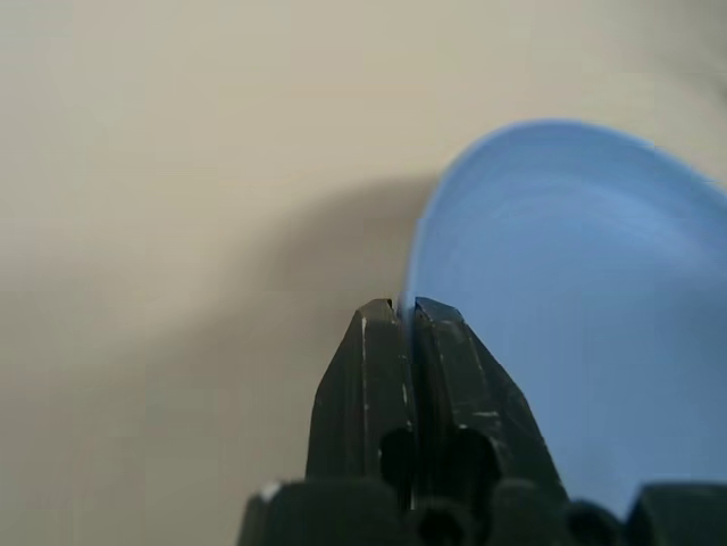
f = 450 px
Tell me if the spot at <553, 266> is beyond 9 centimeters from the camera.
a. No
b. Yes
b. Yes
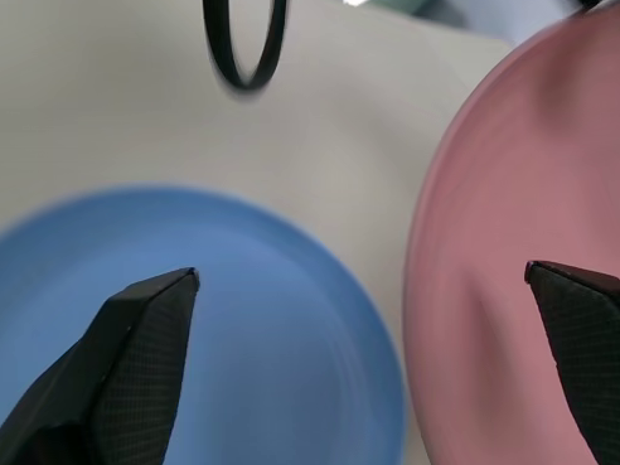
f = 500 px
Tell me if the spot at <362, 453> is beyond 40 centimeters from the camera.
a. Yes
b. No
b. No
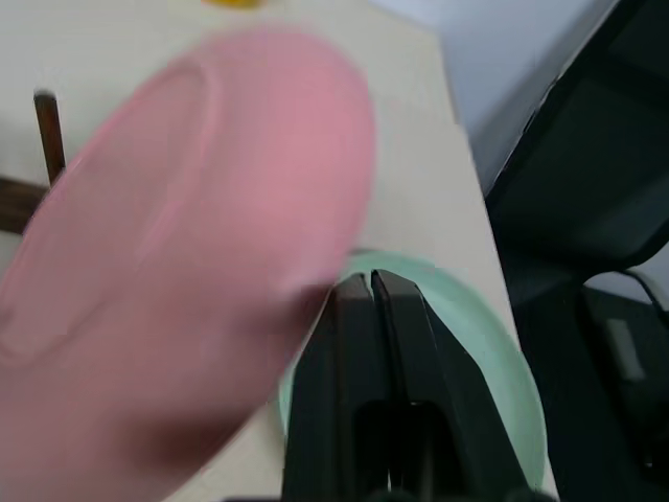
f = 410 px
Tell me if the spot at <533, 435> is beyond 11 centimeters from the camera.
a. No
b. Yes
b. Yes
